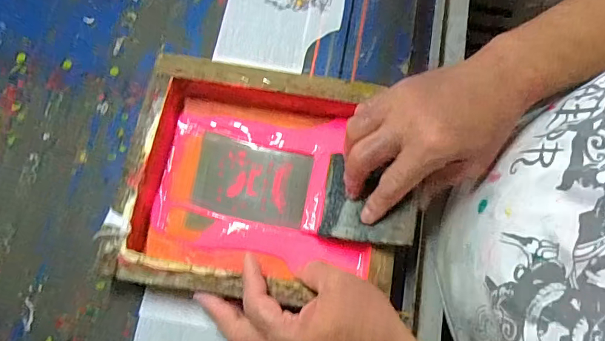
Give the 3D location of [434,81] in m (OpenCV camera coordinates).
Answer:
(0.112, -0.076, 0.373)

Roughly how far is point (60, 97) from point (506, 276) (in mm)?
482

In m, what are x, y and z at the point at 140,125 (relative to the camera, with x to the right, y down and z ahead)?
(-0.161, -0.044, 0.434)

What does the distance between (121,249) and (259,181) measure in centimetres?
14.8

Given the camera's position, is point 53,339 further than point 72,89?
No

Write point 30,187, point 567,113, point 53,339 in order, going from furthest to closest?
point 30,187, point 53,339, point 567,113

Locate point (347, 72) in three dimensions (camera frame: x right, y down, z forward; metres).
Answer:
(0.051, -0.112, 0.500)

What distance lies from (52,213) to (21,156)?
0.076m

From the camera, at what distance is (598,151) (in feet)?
0.958

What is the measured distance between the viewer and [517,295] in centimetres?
31.7

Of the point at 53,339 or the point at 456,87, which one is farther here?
the point at 53,339

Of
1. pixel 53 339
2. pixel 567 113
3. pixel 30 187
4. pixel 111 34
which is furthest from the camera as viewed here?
pixel 111 34

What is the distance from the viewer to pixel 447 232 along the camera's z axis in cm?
41.9

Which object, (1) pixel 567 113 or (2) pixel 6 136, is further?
(2) pixel 6 136

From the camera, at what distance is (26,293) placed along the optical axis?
428mm

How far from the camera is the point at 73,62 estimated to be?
50.6cm

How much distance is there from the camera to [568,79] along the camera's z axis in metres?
0.346

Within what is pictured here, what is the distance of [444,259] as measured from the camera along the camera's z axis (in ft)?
1.355

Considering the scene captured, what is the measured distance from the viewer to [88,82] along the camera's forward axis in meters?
0.498

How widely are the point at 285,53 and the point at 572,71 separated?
0.287 metres

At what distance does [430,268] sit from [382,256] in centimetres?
8.4

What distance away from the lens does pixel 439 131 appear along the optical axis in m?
0.343

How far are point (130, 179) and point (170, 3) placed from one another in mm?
240
